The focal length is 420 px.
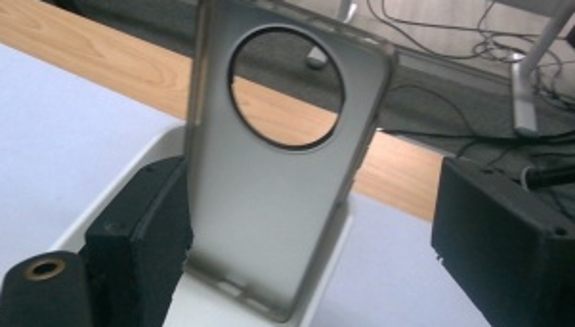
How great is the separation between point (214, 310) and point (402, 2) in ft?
6.534

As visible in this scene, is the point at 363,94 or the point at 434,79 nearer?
the point at 363,94

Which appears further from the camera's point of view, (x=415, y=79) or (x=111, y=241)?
(x=415, y=79)

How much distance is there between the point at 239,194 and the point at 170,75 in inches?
9.51

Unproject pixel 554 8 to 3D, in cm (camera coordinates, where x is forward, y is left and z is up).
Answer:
(145.5, -92.2, 53.4)

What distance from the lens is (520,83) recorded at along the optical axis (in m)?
1.585

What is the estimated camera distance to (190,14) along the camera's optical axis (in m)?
1.650

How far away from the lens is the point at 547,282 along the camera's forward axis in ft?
0.227

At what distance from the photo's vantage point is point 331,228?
7.62 inches

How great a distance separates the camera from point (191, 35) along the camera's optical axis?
1559 mm

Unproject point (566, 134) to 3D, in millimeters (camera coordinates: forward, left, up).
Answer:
(1424, -941, 97)

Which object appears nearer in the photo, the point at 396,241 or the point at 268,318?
the point at 268,318

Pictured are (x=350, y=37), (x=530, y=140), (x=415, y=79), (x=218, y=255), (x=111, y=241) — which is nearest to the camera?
(x=111, y=241)

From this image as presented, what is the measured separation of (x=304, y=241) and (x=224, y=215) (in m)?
0.045

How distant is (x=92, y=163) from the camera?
296mm

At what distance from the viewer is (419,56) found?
1.673m

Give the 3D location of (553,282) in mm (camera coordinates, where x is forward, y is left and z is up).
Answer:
(69, -44, -19)

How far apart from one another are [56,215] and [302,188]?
0.574 ft

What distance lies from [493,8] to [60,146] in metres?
2.241

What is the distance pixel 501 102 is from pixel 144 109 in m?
1.518

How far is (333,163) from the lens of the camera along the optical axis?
0.583ft

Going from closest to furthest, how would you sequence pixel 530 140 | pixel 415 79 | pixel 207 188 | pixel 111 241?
pixel 111 241 → pixel 207 188 → pixel 530 140 → pixel 415 79

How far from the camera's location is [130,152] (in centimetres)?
30.8
